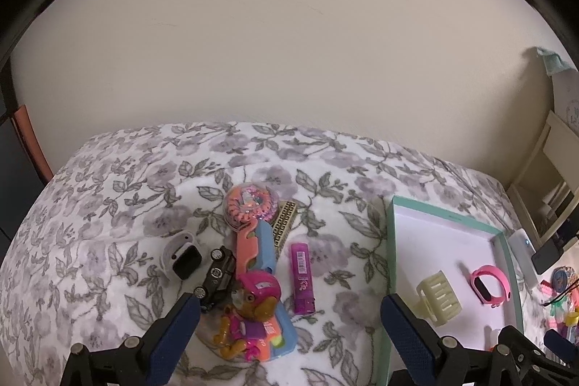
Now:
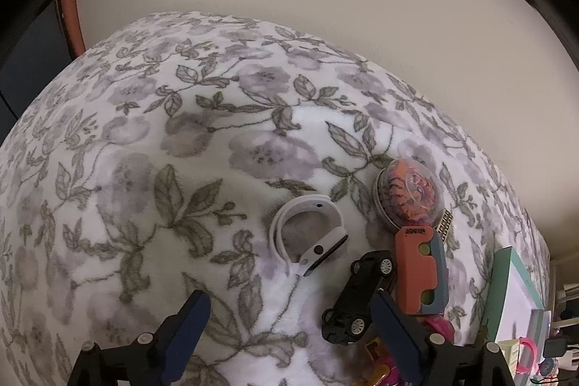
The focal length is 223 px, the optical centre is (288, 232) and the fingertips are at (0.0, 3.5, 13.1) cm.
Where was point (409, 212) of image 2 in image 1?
[245, 218]
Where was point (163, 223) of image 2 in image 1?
[114, 273]
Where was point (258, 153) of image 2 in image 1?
[157, 222]
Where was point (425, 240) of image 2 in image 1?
[251, 229]
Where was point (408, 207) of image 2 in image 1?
[242, 214]
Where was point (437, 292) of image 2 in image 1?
[258, 257]
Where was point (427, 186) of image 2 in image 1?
[263, 194]
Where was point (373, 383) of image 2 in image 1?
[223, 332]
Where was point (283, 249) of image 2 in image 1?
[170, 269]
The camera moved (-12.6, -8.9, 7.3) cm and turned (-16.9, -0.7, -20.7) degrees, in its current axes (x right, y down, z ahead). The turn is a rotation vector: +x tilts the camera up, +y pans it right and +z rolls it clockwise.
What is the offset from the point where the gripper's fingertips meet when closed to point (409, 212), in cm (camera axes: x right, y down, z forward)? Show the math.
Match in image 1: (245, 218)
Lens distortion: too large to triangulate
Depth by eye: about 16.6 cm
Right of the camera: about 10.0 cm
Down from the camera: about -1.7 cm
From the fingertips = (right, down, depth) - fingertips = (10.0, -1.7, 16.6) - (0.0, 3.5, 13.1) = (10.0, -5.2, 3.5) cm
Is that point where the fingertips would close? no
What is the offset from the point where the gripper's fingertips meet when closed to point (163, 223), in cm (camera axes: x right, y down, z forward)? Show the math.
Match in image 1: (114, 273)
Lens distortion: too large to triangulate
Depth by eye: about 15.0 cm
Right of the camera: about -9.5 cm
Down from the camera: about -0.7 cm
From the fingertips = (right, down, depth) - fingertips = (-9.5, -0.7, 15.0) - (0.0, 3.5, 13.1) = (-9.5, -4.2, 1.9) cm
Is that point where the fingertips would close? no
